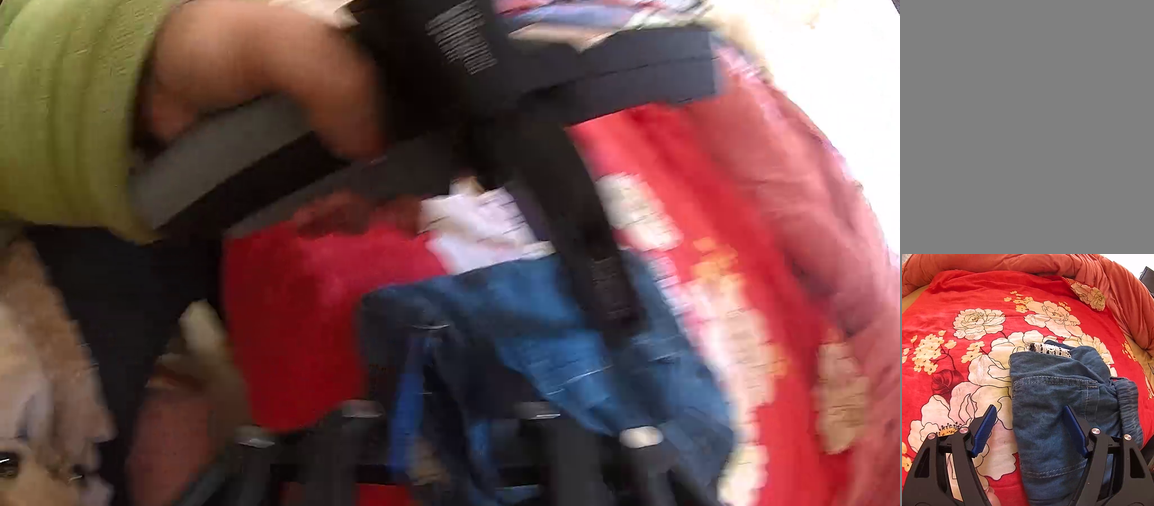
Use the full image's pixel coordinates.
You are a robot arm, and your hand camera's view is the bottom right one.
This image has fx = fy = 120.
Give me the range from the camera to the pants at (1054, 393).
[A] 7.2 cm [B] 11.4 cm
[B]
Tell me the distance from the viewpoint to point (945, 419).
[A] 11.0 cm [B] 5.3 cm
[A]
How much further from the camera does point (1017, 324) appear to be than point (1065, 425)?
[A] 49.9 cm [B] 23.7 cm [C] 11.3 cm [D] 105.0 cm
[C]
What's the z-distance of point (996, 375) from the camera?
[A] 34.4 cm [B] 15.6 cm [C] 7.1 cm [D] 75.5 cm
[B]
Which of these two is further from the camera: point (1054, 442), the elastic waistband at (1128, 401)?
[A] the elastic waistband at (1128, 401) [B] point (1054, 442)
[A]
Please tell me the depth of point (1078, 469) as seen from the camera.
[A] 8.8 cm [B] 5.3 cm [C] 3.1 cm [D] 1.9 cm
[A]
